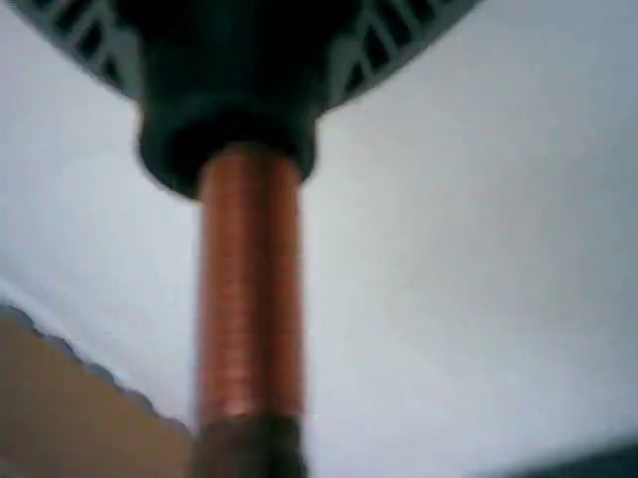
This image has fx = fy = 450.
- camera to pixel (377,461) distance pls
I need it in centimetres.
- It's 22.0 cm away.
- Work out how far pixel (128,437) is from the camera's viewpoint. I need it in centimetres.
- I'd say 19.3 cm.
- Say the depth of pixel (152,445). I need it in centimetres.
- Roughly 19.3 cm.
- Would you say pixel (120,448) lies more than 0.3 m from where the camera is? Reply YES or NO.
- NO
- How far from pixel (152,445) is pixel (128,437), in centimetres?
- Looks like 1.1 cm.
